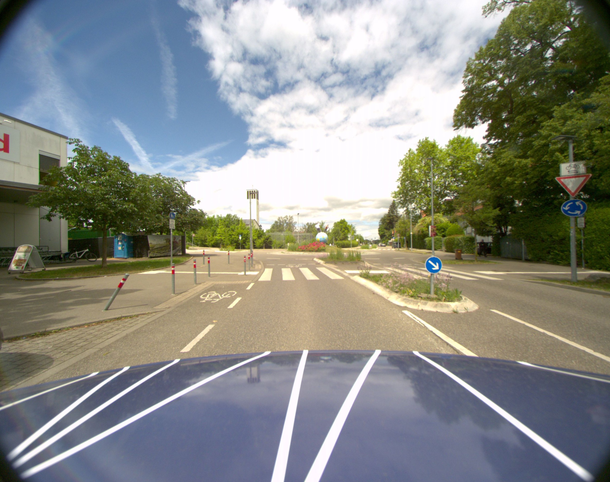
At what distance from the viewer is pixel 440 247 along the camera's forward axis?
35.0 metres

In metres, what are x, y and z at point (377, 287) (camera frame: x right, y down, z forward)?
(2.32, 1.45, 6.95)

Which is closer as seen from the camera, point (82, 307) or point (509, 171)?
point (82, 307)

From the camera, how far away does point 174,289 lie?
25.3ft

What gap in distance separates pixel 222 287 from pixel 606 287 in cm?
1373

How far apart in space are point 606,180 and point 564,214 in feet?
25.4

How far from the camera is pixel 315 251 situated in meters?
28.4

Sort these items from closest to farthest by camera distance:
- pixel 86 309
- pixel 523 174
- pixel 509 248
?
pixel 86 309 < pixel 523 174 < pixel 509 248

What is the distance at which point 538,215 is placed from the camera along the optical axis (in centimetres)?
1460

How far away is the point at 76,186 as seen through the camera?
34.2ft

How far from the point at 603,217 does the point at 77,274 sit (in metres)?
26.5

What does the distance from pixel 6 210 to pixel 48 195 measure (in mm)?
8982

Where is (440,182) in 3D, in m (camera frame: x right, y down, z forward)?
(25.24, -11.38, 40.18)

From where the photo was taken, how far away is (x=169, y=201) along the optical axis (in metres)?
19.4

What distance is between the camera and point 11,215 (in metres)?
15.0

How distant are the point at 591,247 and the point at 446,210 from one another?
37.7 metres

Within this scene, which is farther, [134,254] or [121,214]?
[134,254]

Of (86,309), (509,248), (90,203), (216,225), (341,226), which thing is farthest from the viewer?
(341,226)

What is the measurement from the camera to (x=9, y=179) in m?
14.9

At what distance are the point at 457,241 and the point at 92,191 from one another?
3400cm

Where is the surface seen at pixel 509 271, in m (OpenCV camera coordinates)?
(10.99, 1.54, 11.59)

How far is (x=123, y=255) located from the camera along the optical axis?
1823 cm

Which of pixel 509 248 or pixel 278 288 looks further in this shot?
pixel 509 248
